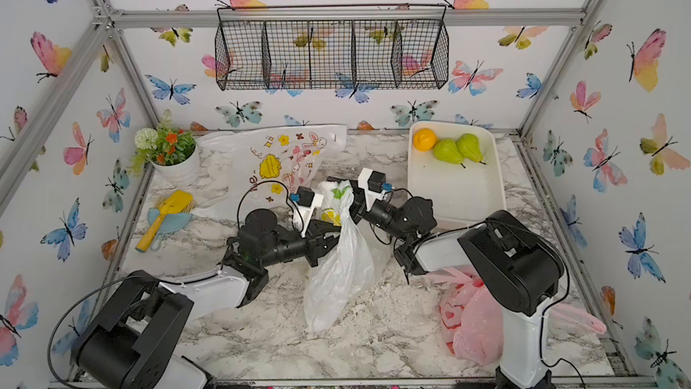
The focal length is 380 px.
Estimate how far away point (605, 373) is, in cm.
79.8
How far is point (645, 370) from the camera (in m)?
0.80
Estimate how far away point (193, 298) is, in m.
0.51
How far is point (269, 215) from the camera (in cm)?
68.9
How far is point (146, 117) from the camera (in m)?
1.18
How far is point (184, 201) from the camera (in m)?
1.06
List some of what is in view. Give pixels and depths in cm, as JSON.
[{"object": "potted flower plant", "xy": [173, 154], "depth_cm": 101.1}, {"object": "black wire basket", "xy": [266, 47], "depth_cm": 99.3}]
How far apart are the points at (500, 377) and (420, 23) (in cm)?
77.5
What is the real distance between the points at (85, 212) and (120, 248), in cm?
17.7
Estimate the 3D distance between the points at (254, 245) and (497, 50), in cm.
82.8
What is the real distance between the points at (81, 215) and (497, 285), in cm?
88.3
